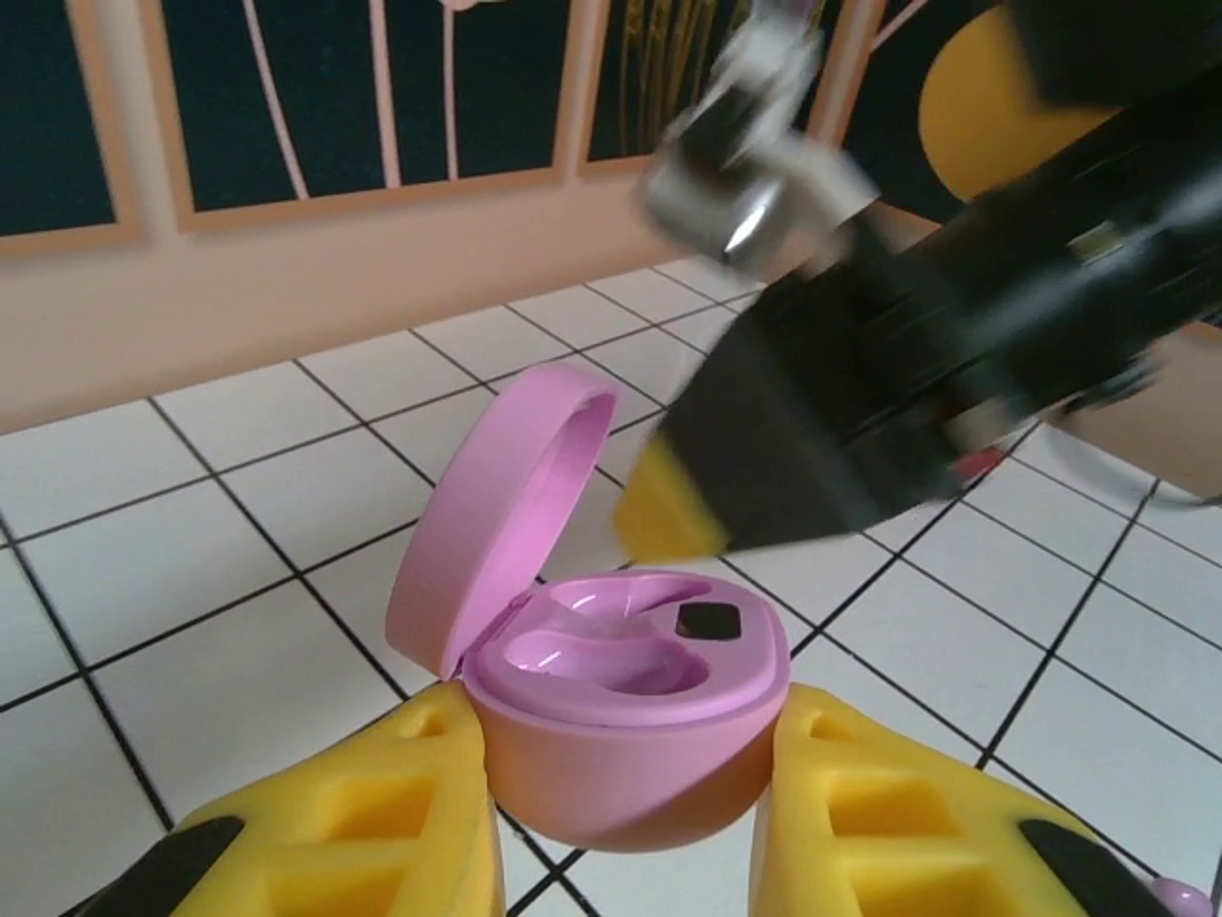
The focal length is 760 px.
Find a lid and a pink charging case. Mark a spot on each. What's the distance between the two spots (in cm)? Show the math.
Lid: at (499, 511), depth ≈ 7.8 cm
Pink charging case: at (642, 772), depth ≈ 7.5 cm
Difference across the image ≈ 3.0 cm
Depth difference = 7.8 − 7.5 = 0.3 cm
Total distance = √(difference across the image² + depth difference²) = √(3.0² + 0.3²) = 3.0 cm
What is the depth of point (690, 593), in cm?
10.9
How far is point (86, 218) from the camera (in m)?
0.423
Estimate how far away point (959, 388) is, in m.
0.166
